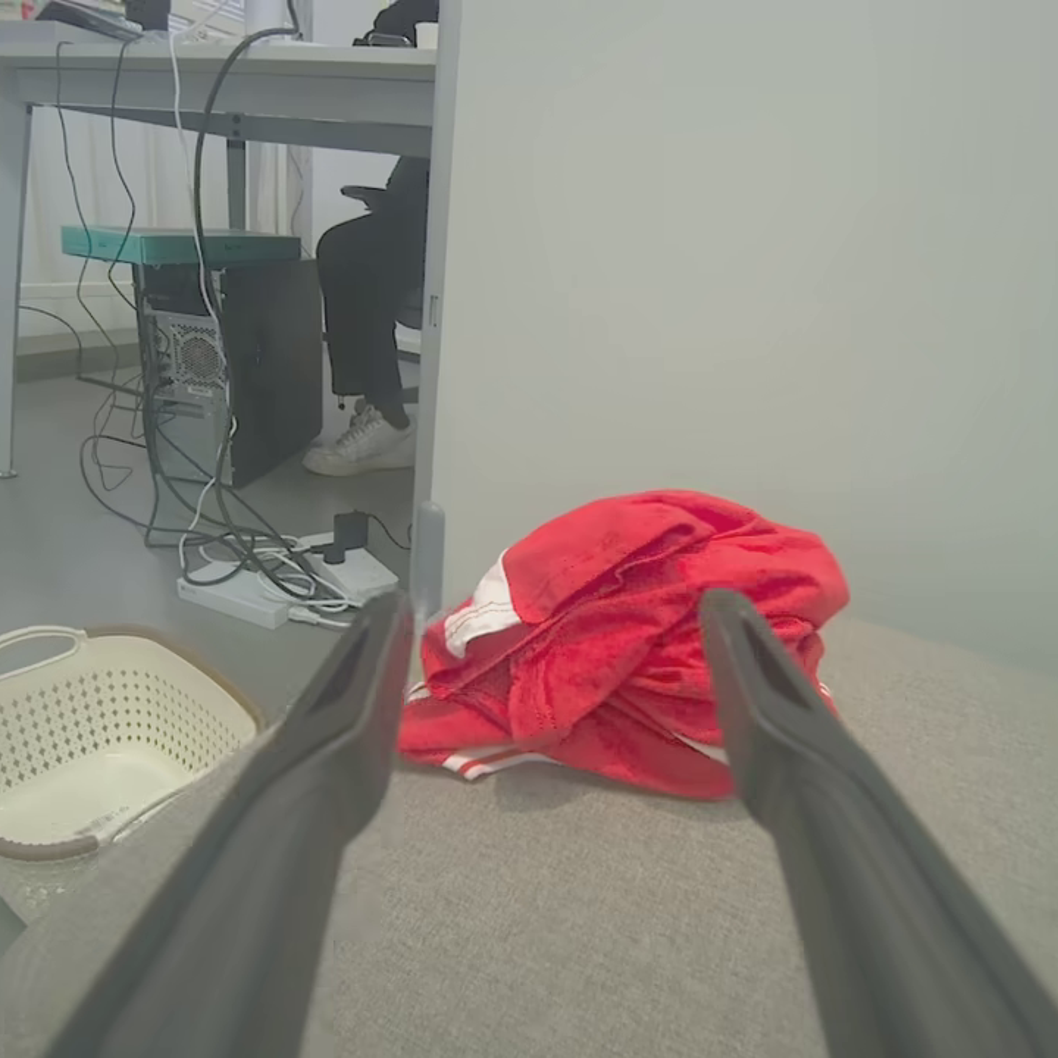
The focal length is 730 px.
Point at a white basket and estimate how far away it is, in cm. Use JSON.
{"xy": [85, 713], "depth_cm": 73.6}
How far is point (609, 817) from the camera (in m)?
0.29
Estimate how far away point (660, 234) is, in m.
0.72
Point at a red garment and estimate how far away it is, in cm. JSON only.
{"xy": [626, 631], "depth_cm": 28.5}
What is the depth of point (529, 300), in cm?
79.3
